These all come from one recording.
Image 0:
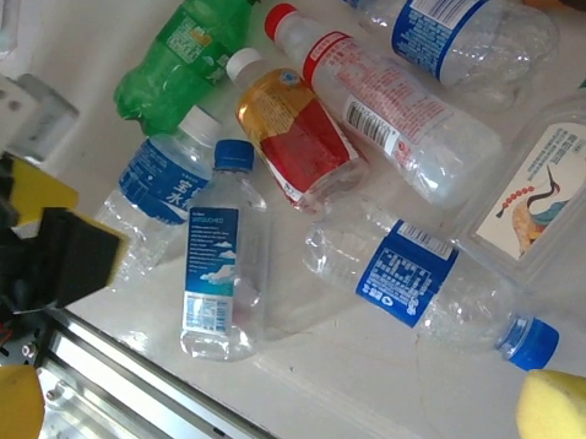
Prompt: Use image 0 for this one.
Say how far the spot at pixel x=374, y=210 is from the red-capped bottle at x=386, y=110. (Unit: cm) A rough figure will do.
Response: 6

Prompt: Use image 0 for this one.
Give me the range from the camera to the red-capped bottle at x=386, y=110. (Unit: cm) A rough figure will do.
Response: 30

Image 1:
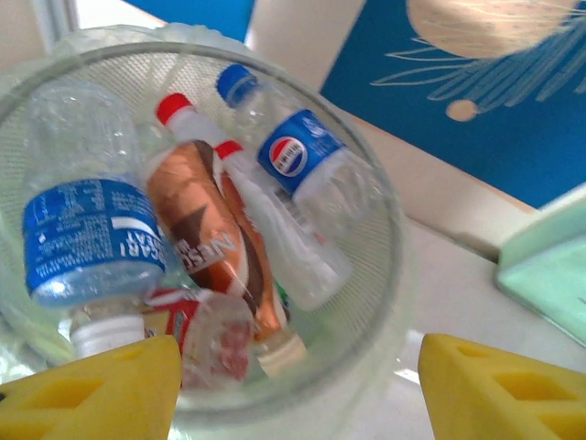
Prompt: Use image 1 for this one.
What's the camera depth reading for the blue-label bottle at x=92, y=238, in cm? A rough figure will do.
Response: 16

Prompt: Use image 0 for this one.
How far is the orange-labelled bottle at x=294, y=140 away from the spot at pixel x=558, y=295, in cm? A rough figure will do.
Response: 19

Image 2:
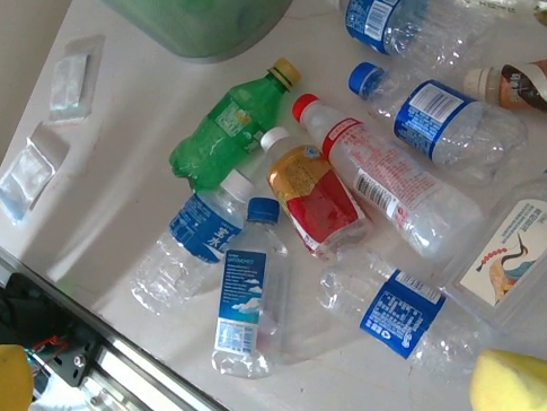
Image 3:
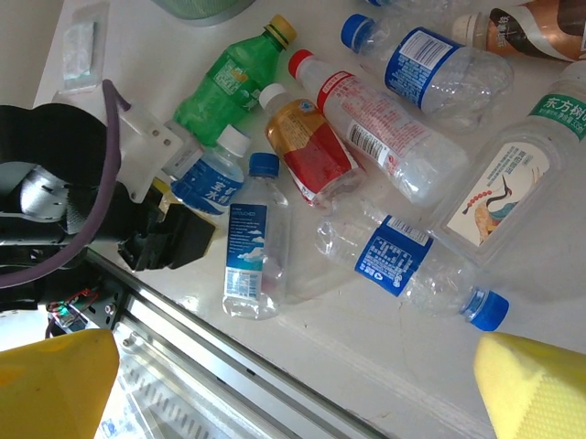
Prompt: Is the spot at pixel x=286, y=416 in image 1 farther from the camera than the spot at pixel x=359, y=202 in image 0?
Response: No

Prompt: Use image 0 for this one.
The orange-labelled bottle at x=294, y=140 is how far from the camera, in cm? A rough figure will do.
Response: 32

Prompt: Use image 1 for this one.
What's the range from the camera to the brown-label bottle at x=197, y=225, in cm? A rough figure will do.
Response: 22

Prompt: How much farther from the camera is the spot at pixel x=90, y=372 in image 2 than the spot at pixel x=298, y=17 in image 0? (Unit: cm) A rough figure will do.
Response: 15

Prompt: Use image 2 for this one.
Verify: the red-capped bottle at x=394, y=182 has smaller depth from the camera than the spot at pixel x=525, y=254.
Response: No

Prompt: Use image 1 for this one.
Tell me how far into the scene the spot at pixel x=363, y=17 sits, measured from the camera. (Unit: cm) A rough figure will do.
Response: 44

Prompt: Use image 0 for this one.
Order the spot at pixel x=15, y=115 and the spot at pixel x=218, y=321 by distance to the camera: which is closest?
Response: spot at pixel x=15, y=115

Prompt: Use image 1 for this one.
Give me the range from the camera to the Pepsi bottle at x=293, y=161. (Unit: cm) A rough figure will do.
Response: 25

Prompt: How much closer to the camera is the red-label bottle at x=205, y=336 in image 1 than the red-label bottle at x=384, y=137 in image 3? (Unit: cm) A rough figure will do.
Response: 10

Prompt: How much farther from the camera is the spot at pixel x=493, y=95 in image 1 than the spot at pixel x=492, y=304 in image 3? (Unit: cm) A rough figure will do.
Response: 20

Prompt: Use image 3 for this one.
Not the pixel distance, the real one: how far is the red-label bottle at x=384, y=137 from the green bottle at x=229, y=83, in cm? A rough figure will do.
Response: 17

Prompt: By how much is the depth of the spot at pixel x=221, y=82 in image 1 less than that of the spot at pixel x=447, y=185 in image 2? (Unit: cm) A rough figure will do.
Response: 6

